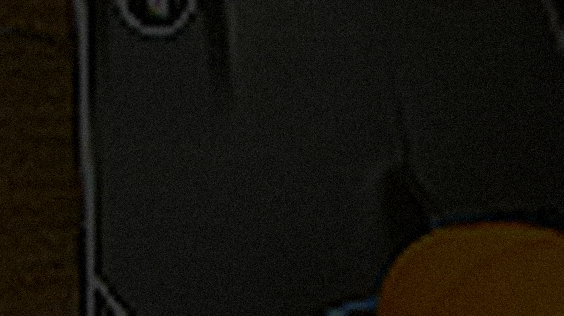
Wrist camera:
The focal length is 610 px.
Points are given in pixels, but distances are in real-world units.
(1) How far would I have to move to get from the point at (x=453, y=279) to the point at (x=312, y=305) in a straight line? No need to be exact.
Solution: 28 cm.
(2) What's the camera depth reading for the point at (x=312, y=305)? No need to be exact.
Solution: 41 cm.
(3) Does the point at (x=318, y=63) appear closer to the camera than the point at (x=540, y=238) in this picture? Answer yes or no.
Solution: No.
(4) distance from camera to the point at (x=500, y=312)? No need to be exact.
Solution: 12 cm.
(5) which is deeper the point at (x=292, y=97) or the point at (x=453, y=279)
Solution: The point at (x=292, y=97).
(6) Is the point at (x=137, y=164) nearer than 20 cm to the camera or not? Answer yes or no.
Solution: No.
